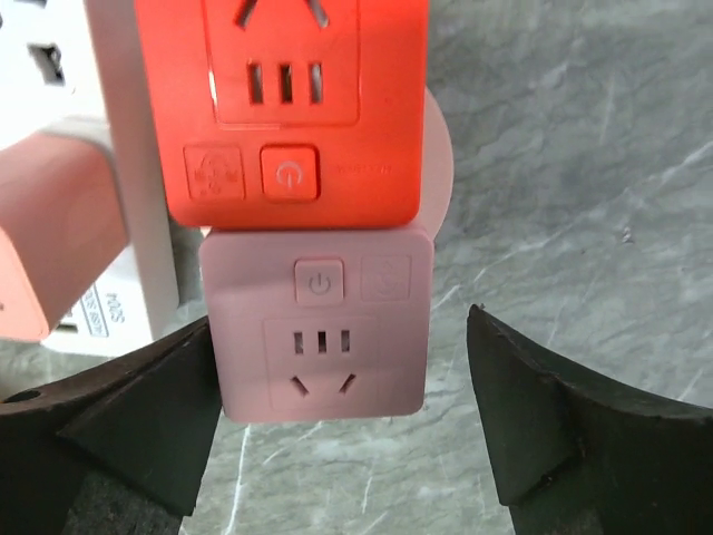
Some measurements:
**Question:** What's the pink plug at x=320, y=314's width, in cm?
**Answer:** 5.3

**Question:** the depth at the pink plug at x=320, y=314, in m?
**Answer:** 0.106

